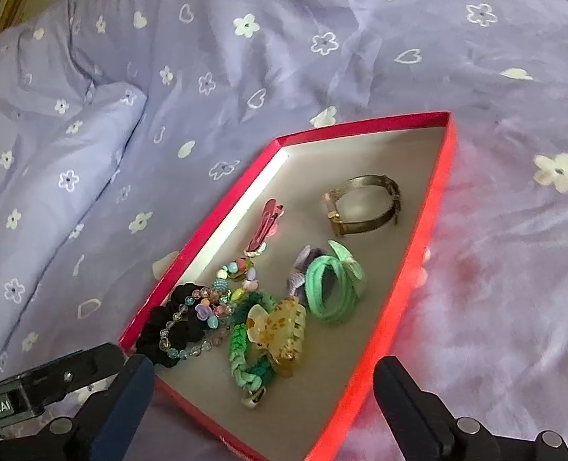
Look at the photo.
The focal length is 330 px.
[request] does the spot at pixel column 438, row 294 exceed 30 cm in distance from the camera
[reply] no
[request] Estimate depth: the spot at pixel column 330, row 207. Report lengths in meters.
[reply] In camera coordinates, the spot at pixel column 330, row 207 has a depth of 0.243 m.
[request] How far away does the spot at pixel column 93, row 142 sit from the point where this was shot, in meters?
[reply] In camera coordinates, the spot at pixel column 93, row 142 has a depth of 0.608 m.
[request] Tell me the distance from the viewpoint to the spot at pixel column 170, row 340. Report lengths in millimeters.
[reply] In camera coordinates, the spot at pixel column 170, row 340 has a depth of 234 mm.
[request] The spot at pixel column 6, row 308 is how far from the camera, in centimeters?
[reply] The estimated depth of the spot at pixel column 6, row 308 from the camera is 43.5 cm.
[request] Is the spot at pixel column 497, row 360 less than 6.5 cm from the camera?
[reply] no
